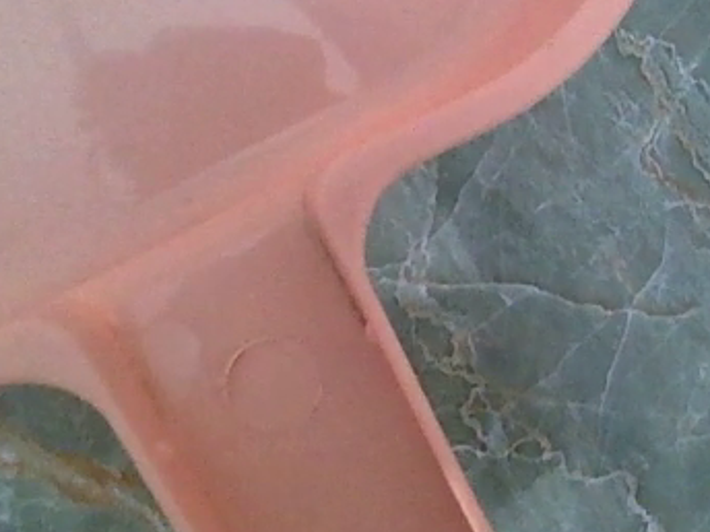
Q: how about the dustpan seen at column 120, row 85, is it farther than 20 cm from the camera
True or false?
A: false
Q: distance camera the point at column 593, row 464
Measure in cm. Tell me briefly.
A: Roughly 12.1 cm.
Q: Please tell me the depth of the point at column 316, row 225 as seen from the camera. Measure in cm. Tell me briefly.
A: Around 7.9 cm.
Q: Give the 3D distance separating the dustpan seen at column 120, row 85 and the point at column 36, row 252. Measure in cm. Tell me briefly.
A: Straight line: 2.3 cm.
Q: Say the depth of the point at column 514, row 13. Measure in cm. Tell me briefly.
A: 10.5 cm, roughly.
Q: Tell me the distance from the viewpoint to the point at column 560, row 440. Measure in cm. Tell me briefly.
A: 12.0 cm.
Q: How far off is the point at column 36, row 252 from whoever took this picture (cm)? Tell me briefly.
A: Roughly 10.7 cm.
